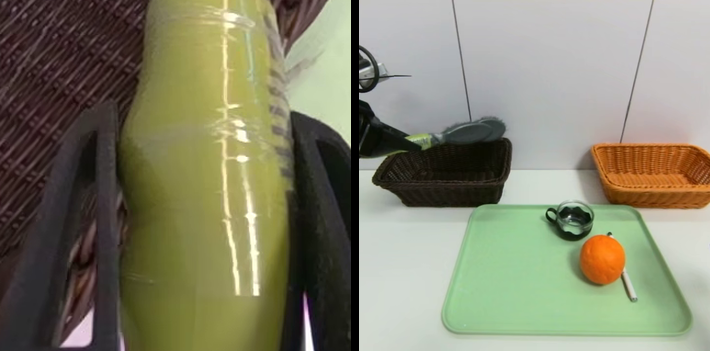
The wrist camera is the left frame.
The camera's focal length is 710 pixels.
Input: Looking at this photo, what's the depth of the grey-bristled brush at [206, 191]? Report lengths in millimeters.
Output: Around 104mm.
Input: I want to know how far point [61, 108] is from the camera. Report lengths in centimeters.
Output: That's 31.0cm.
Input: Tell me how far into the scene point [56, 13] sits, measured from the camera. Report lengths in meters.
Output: About 0.321m from the camera.
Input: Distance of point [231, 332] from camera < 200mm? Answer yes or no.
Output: yes
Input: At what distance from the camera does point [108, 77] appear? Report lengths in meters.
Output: 0.315m.
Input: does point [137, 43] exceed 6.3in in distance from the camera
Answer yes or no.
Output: yes
